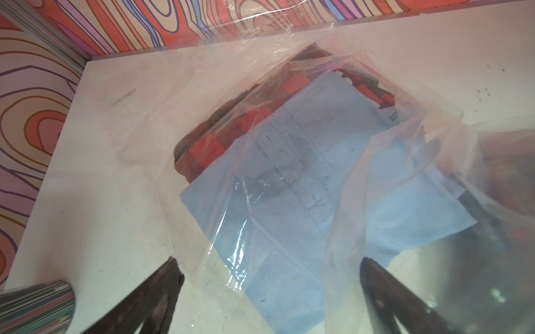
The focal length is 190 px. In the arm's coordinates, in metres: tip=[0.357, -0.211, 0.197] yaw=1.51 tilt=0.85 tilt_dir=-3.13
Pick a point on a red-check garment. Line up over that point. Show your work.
Red-check garment: pixel (211, 150)
Where the gripper would land: (278, 254)
Gap right in the image: about -0.088 m
Gap up in the image: about 0.122 m
Image right, in the arm's axes = (cos(yaw), sin(yaw)) = (cos(1.51), sin(1.51)) = (0.061, 0.998)
Image up, in the arm's axes = (-sin(yaw), cos(yaw)) = (-0.998, 0.061)
Move = gap right * image right + gap up * image up = -0.088 * (0.061, 0.998) + 0.122 * (-0.998, 0.061) = (-0.127, -0.080) m
Goal = tip + move = (0.357, -0.211) + (-0.127, -0.080) = (0.230, -0.291) m
Length of the move = sqrt((-0.127)^2 + (-0.080)^2) = 0.150 m
Lined up already (within 0.02 m)? 0.150 >= 0.02, so no
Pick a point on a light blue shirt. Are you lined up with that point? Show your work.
Light blue shirt: pixel (289, 173)
Where the gripper would land: (278, 254)
Gap right in the image: about 0.017 m
Gap up in the image: about 0.086 m
Image right, in the arm's axes = (cos(yaw), sin(yaw)) = (cos(1.51), sin(1.51)) = (0.061, 0.998)
Image up, in the arm's axes = (-sin(yaw), cos(yaw)) = (-0.998, 0.061)
Move = gap right * image right + gap up * image up = 0.017 * (0.061, 0.998) + 0.086 * (-0.998, 0.061) = (-0.085, 0.022) m
Goal = tip + move = (0.357, -0.211) + (-0.085, 0.022) = (0.272, -0.189) m
Length of the move = sqrt((-0.085)^2 + 0.022^2) = 0.088 m
Lined up (within 0.02 m)? 0.088 >= 0.02, so no
